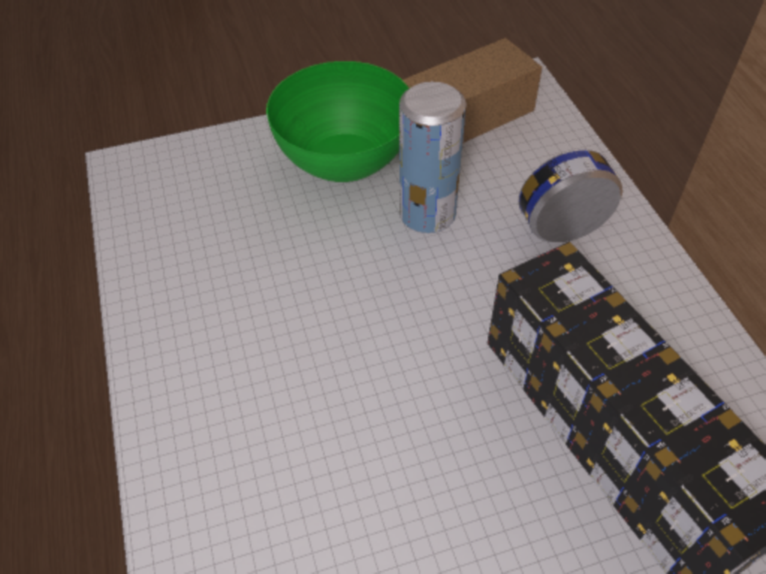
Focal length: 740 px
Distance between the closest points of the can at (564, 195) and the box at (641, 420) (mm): 67
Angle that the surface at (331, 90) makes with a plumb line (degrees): 23
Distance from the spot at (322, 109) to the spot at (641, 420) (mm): 457
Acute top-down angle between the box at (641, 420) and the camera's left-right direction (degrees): 61
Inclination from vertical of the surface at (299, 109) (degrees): 29
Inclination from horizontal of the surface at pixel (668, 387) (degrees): 0
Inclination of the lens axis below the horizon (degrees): 52
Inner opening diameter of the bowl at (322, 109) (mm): 137
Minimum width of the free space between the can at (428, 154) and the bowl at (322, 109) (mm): 18
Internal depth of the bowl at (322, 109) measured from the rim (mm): 64
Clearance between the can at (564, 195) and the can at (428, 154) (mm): 53
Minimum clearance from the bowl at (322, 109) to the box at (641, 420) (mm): 187
